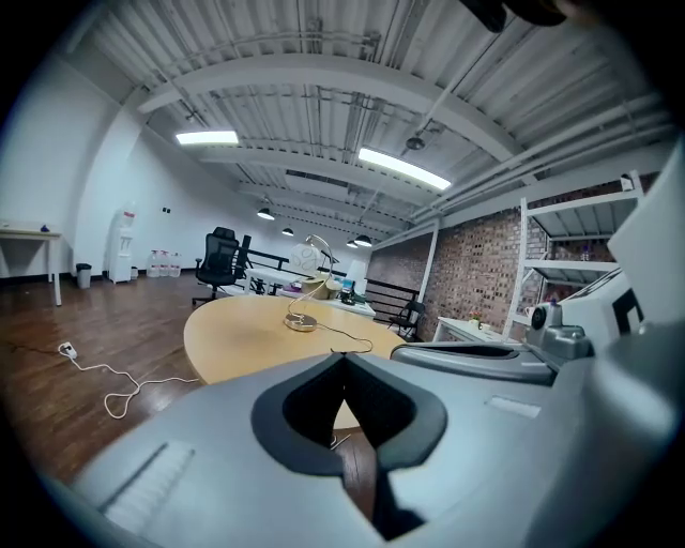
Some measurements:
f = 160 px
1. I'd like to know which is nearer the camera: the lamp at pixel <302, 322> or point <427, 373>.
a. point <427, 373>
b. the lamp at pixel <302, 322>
a
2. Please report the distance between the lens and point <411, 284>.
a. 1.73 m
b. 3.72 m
b
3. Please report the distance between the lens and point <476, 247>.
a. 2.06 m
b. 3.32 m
a
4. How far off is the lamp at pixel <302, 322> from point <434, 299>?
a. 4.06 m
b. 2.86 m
b
